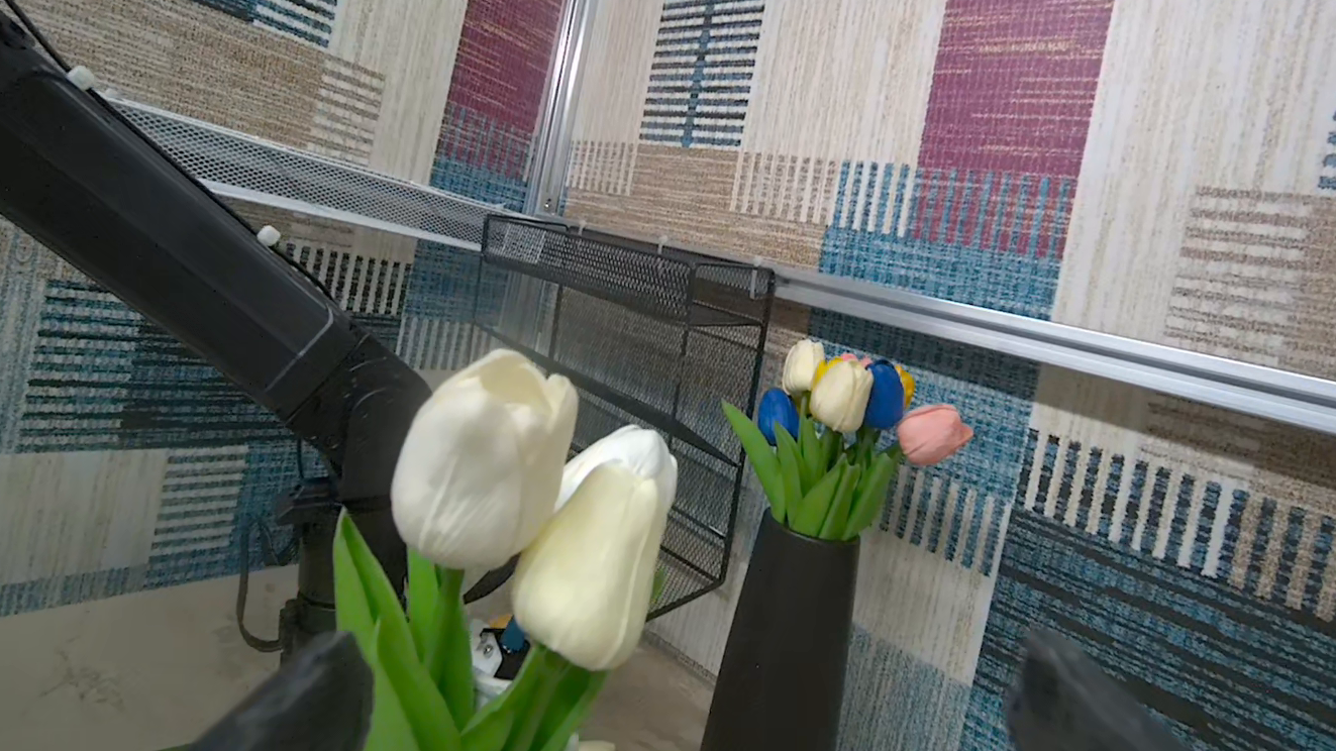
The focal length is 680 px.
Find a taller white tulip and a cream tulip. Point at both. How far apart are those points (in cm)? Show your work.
Taller white tulip: at (481, 461), depth ≈ 14.0 cm
Cream tulip: at (582, 583), depth ≈ 15.0 cm
Difference in the image plane ≈ 3.3 cm
Depth difference = 15.0 − 14.0 = 1.0 cm
Distance = √(difference in the image plane² + depth difference²) = √(3.3² + 1.0²) = 3.4 cm
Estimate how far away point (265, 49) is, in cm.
67.6
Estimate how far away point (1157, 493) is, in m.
0.499
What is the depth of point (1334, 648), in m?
0.434
